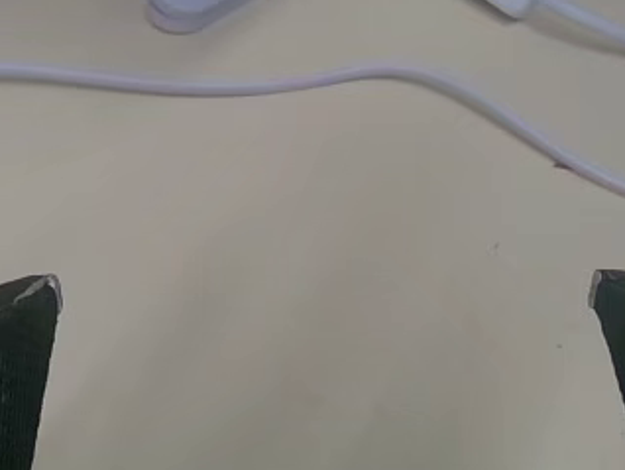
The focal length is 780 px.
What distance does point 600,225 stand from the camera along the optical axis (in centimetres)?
25.1

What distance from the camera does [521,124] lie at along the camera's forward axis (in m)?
0.269

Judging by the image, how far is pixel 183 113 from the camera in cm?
25.9

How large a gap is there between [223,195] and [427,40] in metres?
0.111

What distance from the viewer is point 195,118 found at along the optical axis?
0.258m

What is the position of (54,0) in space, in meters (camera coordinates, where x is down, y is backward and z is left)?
(-0.089, -0.285, 0.098)

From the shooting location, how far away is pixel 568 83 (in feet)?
0.955

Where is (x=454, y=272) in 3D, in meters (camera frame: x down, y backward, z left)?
(0.011, -0.232, -0.042)

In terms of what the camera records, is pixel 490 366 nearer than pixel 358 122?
Yes

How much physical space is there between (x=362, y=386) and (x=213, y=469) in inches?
1.78

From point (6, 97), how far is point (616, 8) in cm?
24.2

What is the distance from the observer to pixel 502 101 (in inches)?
11.06

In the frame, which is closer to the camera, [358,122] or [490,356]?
[490,356]

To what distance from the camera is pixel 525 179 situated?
25.9cm

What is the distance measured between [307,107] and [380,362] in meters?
0.099

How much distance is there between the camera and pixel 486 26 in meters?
0.307

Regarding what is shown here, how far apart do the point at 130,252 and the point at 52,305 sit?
0.408ft

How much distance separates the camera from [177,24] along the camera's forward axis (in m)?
0.279

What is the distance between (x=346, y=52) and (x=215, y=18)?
0.167 ft

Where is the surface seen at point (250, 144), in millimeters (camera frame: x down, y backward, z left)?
(-30, -254, 20)
